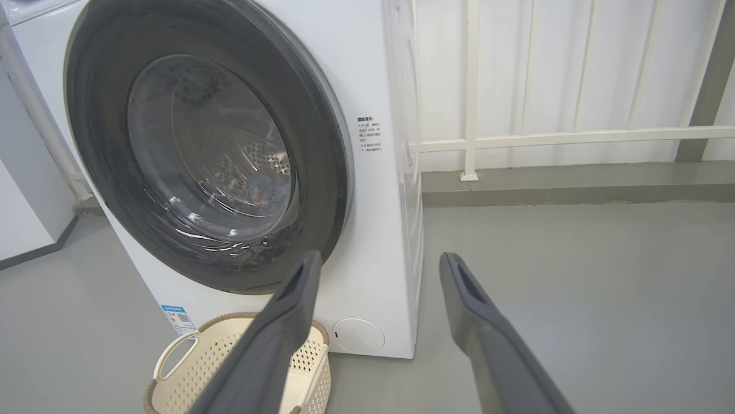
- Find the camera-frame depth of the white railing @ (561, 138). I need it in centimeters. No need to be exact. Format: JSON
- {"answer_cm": 107}
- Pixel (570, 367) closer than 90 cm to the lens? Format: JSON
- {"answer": true}
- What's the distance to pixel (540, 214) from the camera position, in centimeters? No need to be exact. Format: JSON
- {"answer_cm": 106}
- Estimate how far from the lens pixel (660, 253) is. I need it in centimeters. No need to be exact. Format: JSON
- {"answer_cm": 77}
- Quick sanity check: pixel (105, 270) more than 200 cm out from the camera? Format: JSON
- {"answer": false}
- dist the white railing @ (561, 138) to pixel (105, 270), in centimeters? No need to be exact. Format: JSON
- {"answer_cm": 174}
